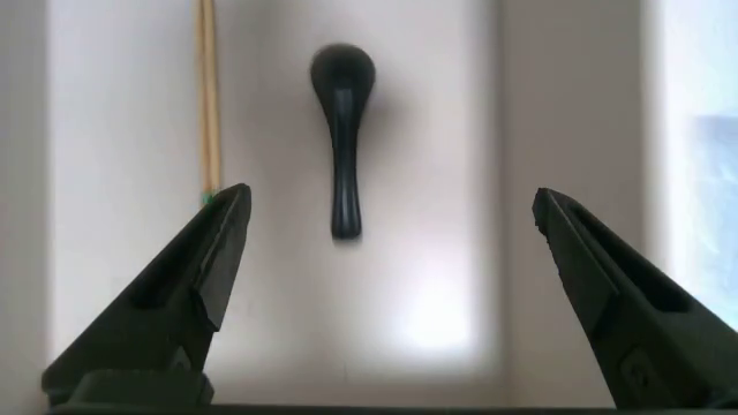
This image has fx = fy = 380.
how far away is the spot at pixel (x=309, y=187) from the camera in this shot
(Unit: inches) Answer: ~11.5 inches
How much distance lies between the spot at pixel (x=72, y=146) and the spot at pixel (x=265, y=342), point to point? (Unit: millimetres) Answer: ~199 millimetres
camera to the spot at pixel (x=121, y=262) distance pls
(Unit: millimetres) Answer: ~273 millimetres
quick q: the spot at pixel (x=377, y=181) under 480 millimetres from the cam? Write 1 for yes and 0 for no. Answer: 1
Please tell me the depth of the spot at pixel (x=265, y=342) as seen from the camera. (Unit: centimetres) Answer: ~29.0 centimetres
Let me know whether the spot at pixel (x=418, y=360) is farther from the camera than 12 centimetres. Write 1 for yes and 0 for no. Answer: 1
